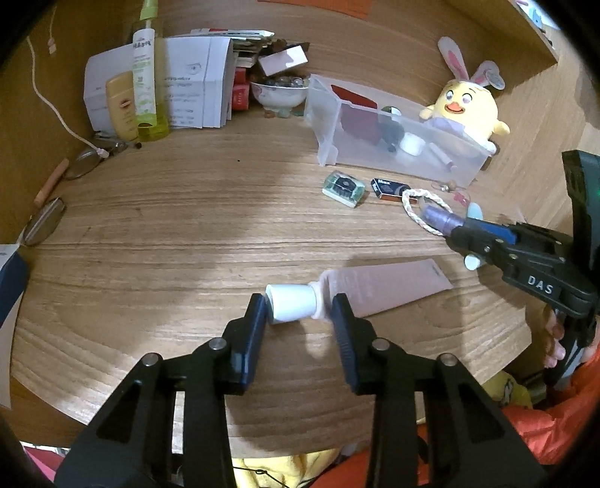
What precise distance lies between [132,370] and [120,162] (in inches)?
10.51

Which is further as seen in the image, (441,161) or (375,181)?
(441,161)

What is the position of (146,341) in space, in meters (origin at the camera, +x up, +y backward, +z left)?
(-0.057, -0.103, 0.088)

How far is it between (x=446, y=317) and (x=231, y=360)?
15.3cm

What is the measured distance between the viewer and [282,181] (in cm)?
21.6

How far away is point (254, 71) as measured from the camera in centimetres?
29.0

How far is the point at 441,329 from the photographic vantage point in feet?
0.445

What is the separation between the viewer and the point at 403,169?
0.264 metres

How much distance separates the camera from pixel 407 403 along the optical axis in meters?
0.048

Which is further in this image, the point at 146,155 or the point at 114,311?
the point at 146,155

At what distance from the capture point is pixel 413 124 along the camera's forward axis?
0.688 ft

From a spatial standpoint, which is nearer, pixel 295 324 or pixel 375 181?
pixel 295 324

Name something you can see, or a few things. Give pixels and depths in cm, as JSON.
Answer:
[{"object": "flat pale-pink squeeze tube", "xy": [382, 289], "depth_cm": 14.6}, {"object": "wooden desk", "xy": [168, 240], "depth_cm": 15.1}]

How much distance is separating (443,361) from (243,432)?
9.6cm

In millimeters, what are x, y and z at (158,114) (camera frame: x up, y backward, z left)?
(169, -226, 186)

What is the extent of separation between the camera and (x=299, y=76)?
333 millimetres

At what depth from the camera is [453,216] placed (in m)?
0.182

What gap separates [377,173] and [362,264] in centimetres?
14.6
